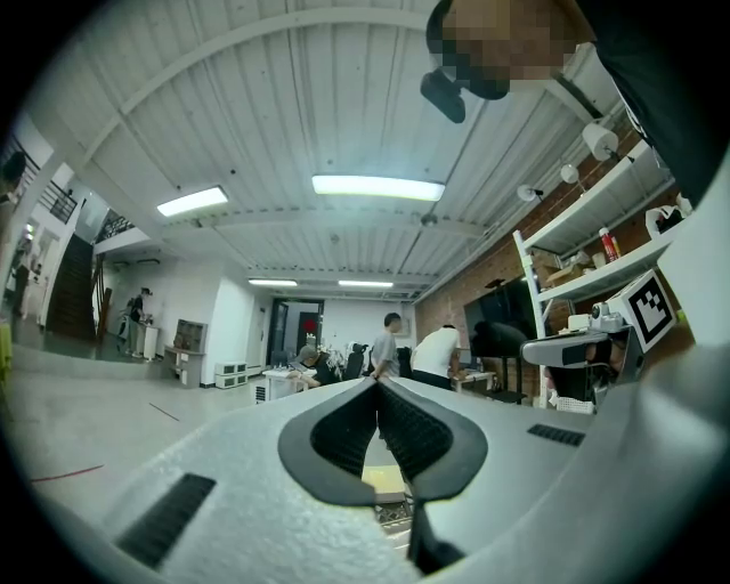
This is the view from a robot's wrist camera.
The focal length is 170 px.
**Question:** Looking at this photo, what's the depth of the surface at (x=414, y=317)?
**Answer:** That's 5.111 m.

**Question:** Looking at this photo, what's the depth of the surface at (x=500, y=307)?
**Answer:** That's 1.551 m.

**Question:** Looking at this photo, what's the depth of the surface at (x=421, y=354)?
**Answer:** That's 1.885 m.

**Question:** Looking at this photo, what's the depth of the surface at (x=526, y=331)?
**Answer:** That's 1.187 m.

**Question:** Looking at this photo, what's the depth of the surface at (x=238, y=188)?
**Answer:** That's 1.642 m.

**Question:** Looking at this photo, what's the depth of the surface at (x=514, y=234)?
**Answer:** That's 1.125 m.

